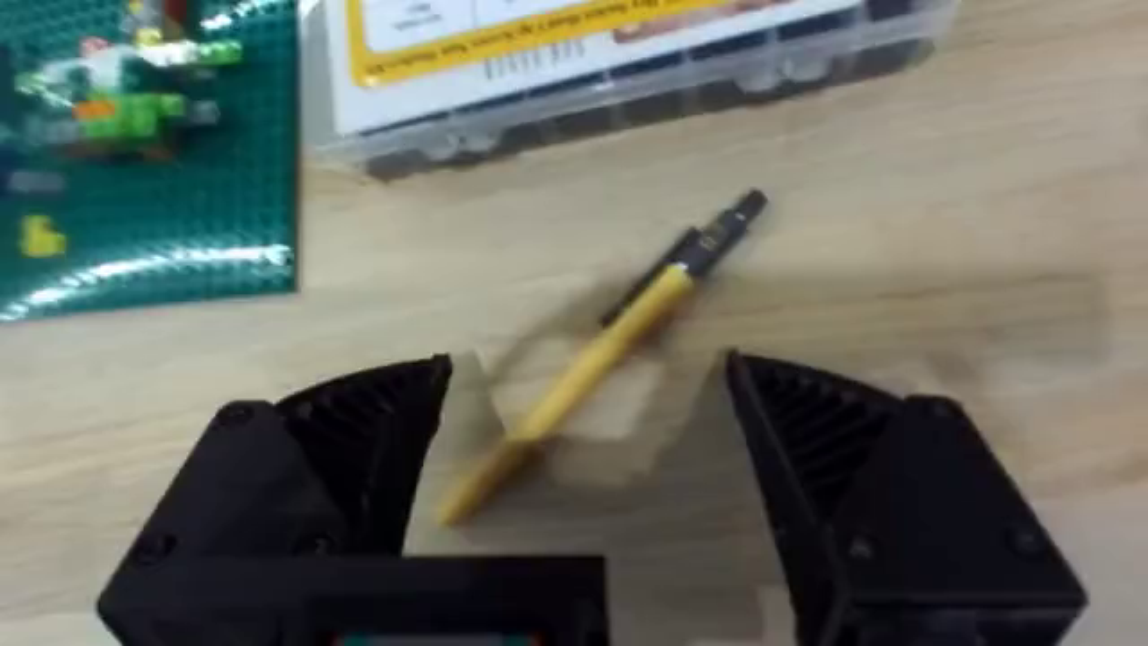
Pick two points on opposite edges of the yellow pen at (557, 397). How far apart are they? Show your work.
Real size ~ 15.0 cm
Edge pixels: (440, 521), (756, 190)
Apparent size = sqrt((756 - 440)**2 + (521 - 190)**2) = 458 px
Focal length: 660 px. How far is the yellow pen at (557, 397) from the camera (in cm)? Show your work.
Distance from the camera = focal length * real size / apparent size = 660 * 15.0 / 458 = 21.6 cm
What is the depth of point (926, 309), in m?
0.199
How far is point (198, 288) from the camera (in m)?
0.253
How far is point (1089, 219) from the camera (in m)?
0.193
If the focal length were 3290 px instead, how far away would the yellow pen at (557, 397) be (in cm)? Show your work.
Distance from the camera = focal length * real size / apparent size = 3290 * 15.0 / 458 = 107.8 cm
